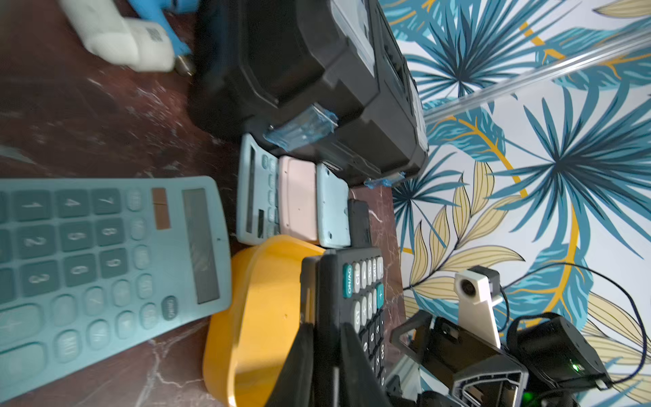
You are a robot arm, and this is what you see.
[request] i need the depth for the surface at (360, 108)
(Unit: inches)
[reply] about 9.4 in
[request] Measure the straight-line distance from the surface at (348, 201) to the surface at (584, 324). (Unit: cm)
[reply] about 67.8 cm
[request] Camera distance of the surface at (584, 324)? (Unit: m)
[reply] about 0.562 m
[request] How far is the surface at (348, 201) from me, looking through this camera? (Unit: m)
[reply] about 0.423 m
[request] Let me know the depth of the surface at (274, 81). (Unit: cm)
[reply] about 18.8 cm
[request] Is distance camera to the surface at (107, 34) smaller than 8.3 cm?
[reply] no
